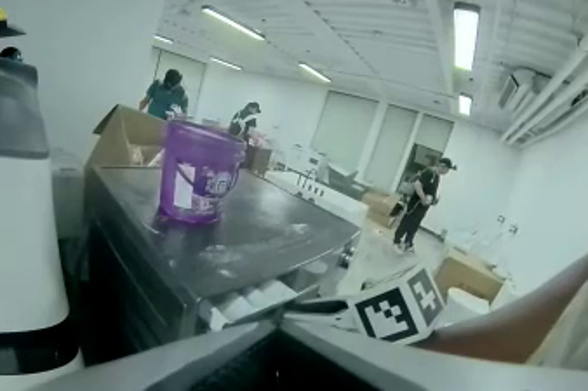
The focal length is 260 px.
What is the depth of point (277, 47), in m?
4.610
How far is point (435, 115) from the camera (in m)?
4.446
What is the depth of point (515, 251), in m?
2.750
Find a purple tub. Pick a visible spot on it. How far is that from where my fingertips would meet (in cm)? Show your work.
Where the fingertips would meet: at (293, 312), depth ≈ 11.0 cm
Purple tub: at (197, 169), depth ≈ 46.1 cm
Ahead = object depth − fingertip depth = 46.1 − 11.0 = 35.1 cm
Right of the fingertips ≈ -14.9 cm
Down from the fingertips ≈ -9.4 cm
Distance = √(ahead² + right² + down²) = √(35.1² + (-14.9)² + (-9.4)²) = 39.3 cm
